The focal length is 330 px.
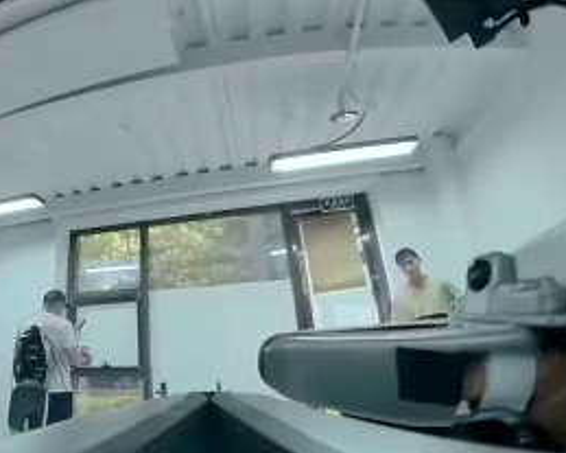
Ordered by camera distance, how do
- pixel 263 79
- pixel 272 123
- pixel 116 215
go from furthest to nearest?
1. pixel 116 215
2. pixel 272 123
3. pixel 263 79

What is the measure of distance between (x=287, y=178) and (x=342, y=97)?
1.18m

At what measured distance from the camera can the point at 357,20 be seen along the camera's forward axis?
169.5 centimetres

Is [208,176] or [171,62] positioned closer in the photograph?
[171,62]

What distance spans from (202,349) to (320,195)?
2.09 meters

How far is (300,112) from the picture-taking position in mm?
2754

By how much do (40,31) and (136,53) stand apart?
0.50m

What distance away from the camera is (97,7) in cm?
117.3

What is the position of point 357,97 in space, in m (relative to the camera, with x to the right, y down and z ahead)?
(0.623, -1.043, 2.630)

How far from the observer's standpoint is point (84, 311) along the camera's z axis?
10.647 feet

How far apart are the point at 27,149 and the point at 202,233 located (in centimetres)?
201.3

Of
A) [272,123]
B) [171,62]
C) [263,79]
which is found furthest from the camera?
[272,123]

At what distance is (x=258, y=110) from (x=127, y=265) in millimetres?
2274

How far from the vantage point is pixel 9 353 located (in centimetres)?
281.4

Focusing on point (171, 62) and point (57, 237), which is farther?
point (57, 237)

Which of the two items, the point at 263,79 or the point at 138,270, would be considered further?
the point at 138,270

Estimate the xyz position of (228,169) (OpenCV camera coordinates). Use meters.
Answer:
(-0.569, -0.609, 3.437)

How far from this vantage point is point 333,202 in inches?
148.46

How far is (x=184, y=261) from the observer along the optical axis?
11.587 feet

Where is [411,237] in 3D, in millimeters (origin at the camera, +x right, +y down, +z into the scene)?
(1375, 111, 3503)

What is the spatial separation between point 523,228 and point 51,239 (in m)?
4.83

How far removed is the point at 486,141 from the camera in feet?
9.51

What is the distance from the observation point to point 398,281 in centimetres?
337.4
